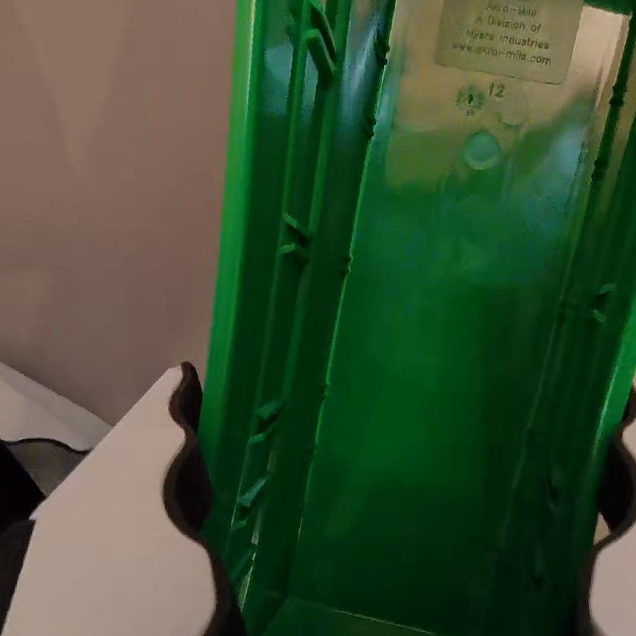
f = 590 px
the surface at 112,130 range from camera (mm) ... 258
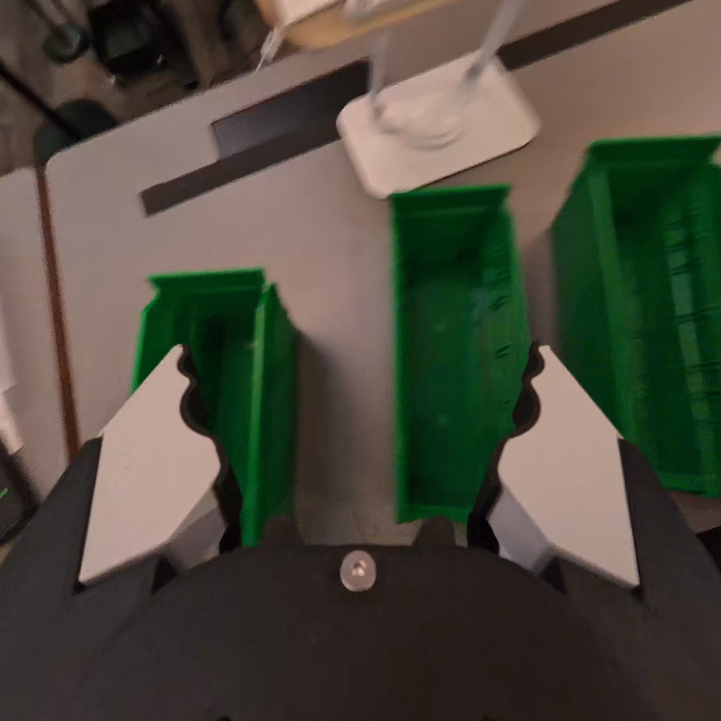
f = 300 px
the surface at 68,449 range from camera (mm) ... 367
